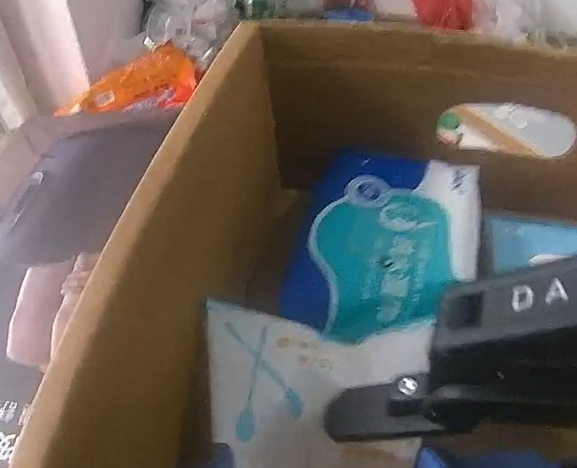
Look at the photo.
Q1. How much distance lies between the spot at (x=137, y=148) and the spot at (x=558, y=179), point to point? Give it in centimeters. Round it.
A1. 36 centimeters

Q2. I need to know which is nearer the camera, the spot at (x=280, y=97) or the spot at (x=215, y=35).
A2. the spot at (x=280, y=97)

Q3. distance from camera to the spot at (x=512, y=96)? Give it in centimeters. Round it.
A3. 28 centimeters

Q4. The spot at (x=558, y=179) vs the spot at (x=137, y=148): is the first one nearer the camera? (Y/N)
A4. Y

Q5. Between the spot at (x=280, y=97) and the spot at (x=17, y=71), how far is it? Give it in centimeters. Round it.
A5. 141 centimeters

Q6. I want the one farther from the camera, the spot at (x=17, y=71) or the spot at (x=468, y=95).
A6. the spot at (x=17, y=71)

